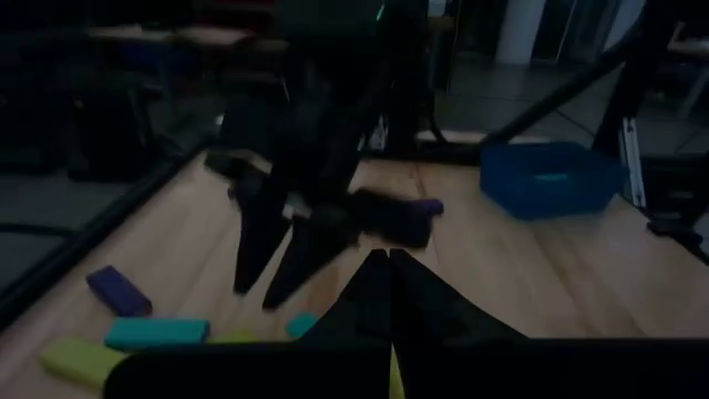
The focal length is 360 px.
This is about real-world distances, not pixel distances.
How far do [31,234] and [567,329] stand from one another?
2308mm

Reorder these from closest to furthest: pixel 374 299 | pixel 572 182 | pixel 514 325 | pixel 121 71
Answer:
pixel 374 299, pixel 514 325, pixel 572 182, pixel 121 71

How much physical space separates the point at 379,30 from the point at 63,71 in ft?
12.177

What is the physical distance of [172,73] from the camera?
309.0 cm

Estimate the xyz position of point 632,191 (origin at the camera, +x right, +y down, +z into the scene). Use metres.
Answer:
(0.444, -0.019, 0.573)

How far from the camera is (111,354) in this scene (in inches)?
10.77

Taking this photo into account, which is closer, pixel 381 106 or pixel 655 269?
pixel 381 106

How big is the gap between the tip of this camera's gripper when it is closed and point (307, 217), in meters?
0.141

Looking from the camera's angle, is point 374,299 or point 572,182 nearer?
point 374,299

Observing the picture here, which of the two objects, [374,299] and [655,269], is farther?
[655,269]

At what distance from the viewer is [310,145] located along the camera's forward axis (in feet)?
0.749

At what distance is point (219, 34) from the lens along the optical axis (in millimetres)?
2757

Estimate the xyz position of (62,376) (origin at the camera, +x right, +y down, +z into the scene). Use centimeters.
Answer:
(-22.3, 13.1, 26.9)

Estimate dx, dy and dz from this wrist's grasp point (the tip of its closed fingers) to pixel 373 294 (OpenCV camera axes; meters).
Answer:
(-0.007, 0.000, -0.035)

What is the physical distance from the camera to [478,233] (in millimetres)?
471

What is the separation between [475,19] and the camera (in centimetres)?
475.5

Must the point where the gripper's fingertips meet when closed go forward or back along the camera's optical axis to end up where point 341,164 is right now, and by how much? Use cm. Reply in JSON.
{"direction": "forward", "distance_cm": 14.4}

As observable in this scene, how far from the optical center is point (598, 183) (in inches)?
19.85

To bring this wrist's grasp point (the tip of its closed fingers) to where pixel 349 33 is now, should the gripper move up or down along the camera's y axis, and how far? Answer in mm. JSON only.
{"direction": "up", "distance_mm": 117}

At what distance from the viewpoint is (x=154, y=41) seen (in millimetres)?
2552

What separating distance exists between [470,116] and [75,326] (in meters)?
3.438

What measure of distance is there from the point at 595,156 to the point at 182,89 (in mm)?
3887

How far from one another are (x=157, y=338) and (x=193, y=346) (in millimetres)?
308

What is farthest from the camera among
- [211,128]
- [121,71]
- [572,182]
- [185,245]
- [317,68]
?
[121,71]

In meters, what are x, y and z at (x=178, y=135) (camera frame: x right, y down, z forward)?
(-1.411, -0.532, 2.828)

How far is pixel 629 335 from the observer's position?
33.6cm

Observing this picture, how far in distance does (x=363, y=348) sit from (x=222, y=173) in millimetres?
275
